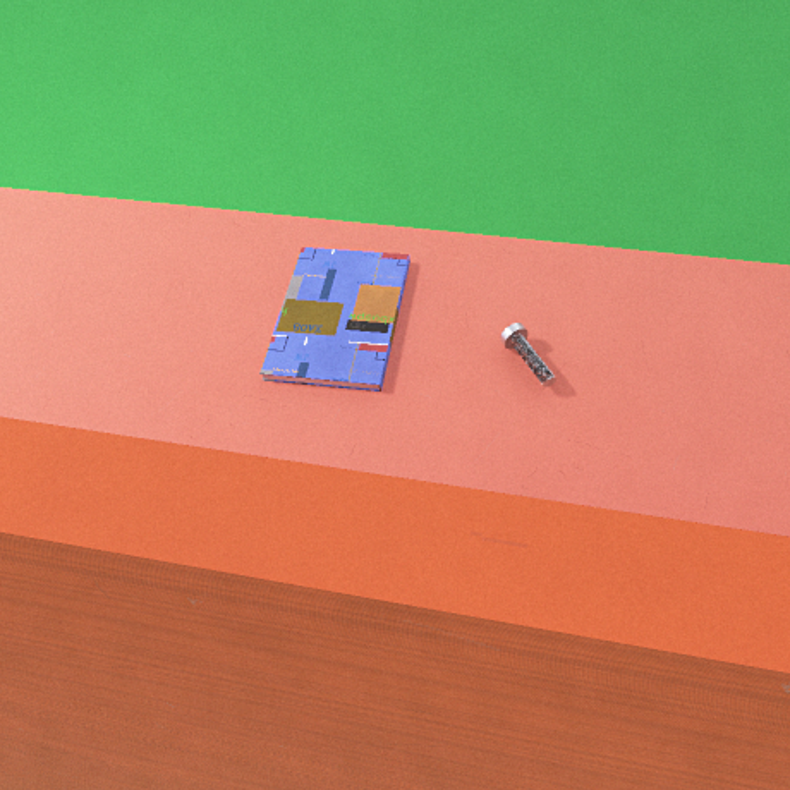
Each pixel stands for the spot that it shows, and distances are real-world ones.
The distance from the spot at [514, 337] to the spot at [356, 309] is 7.3 inches.
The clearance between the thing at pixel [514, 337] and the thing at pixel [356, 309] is 4.7 inches.
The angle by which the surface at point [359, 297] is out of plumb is 90°.
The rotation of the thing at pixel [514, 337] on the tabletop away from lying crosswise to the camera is 64°.
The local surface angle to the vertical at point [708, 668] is 0°.
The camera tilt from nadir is 36°.
